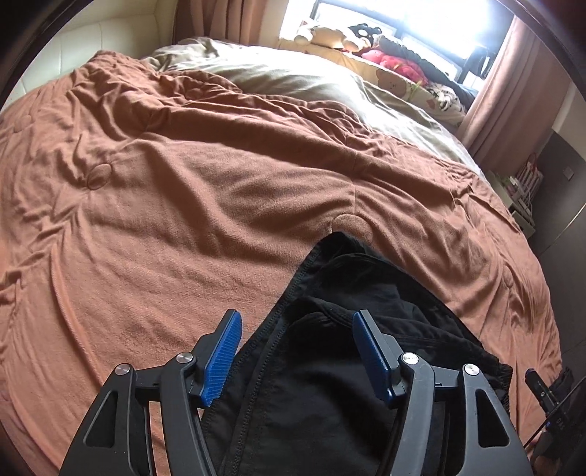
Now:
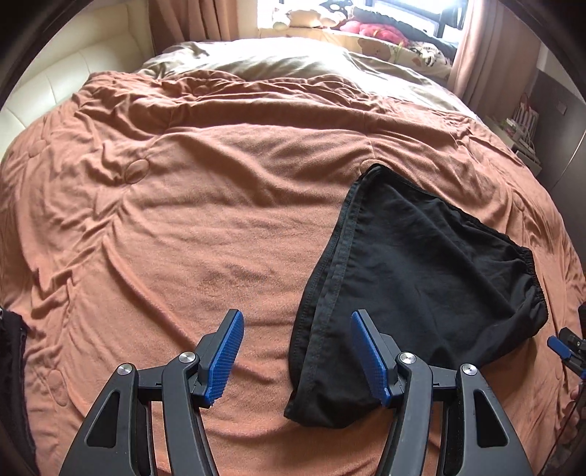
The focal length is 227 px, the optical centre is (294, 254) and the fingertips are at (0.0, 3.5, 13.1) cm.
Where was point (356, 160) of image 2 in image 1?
[330, 213]
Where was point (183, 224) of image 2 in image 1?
[121, 256]
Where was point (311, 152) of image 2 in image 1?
[278, 194]
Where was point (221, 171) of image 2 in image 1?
[173, 199]
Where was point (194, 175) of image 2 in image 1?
[147, 198]
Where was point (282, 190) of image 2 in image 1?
[231, 239]
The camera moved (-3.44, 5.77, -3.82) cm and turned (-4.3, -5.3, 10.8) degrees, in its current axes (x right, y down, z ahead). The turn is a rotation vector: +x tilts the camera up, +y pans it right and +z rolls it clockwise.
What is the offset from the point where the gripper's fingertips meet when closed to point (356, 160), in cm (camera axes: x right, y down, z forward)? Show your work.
Same point in image 1: (330, 213)
Lens distortion: too large to triangulate
Estimated depth ≈ 30.9 cm
Right of the camera ≈ 9.3 cm
Down from the camera ≈ -14.0 cm
From the fingertips = (right, down, depth) − fingertips = (9.3, -14.0, 30.9) − (0.0, 3.5, 13.1) = (9.3, -17.5, 17.8) cm
Is that point where the fingertips would close? no
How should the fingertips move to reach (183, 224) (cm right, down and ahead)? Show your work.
Same point in image 1: (121, 256)
Lens distortion: too large to triangulate
Estimated depth ≈ 25.5 cm
Right of the camera ≈ -13.7 cm
Down from the camera ≈ -3.7 cm
From the fingertips = (right, down, depth) − fingertips = (-13.7, -3.7, 25.5) − (0.0, 3.5, 13.1) = (-13.7, -7.2, 12.4) cm
Is that point where the fingertips would close? no
